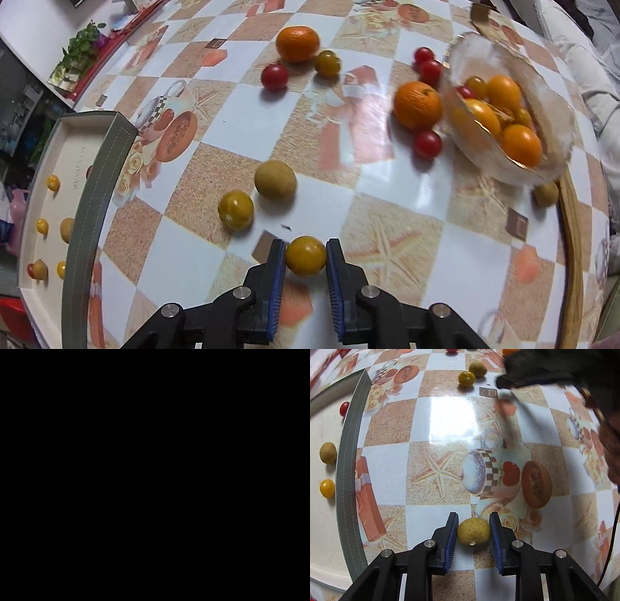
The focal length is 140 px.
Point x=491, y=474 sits 0.144 m from the camera.
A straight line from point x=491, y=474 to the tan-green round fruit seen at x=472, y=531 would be 0.065 m long.
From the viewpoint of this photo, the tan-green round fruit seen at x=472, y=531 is 0.099 m away.
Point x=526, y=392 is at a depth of 0.180 m.
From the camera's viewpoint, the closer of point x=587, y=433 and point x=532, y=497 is point x=532, y=497.
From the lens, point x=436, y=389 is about 0.168 m away.
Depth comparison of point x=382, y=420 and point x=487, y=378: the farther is point x=487, y=378.
